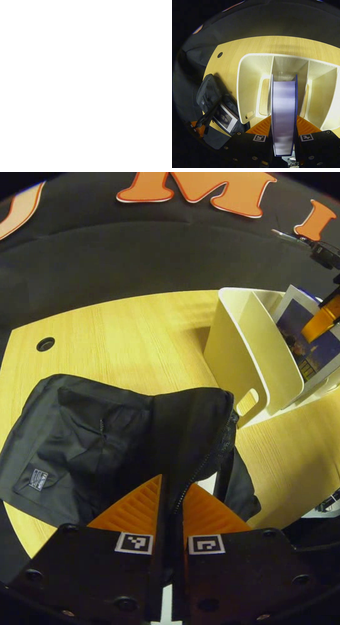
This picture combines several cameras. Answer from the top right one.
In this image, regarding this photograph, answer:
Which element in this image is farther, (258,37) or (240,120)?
(258,37)

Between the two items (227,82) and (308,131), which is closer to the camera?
(308,131)

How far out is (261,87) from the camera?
0.329m

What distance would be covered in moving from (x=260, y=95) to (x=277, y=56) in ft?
0.721

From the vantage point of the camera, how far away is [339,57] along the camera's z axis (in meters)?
0.203

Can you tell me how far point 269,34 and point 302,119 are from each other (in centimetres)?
48.4

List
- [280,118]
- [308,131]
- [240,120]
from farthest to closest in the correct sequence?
[240,120] → [280,118] → [308,131]

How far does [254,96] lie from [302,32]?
17.07 inches

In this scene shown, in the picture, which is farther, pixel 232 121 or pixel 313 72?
pixel 232 121

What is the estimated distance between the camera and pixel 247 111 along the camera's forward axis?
249 mm

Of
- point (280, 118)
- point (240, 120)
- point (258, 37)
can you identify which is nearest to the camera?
point (280, 118)

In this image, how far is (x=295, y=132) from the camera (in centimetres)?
7.2

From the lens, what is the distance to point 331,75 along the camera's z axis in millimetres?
116

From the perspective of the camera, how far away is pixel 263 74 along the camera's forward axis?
0.307 meters

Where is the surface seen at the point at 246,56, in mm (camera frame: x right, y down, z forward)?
(-27, -73, 173)

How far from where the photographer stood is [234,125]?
318 mm

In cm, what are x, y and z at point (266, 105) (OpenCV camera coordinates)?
(4.0, 10.3, 30.5)

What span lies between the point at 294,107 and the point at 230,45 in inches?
23.68

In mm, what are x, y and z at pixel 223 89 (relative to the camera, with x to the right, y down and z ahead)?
(-194, 33, 404)

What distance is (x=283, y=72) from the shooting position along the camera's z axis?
0.246m

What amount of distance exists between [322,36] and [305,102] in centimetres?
40.9

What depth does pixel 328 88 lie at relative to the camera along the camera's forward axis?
12.9 centimetres

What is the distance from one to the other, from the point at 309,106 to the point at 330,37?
435 millimetres
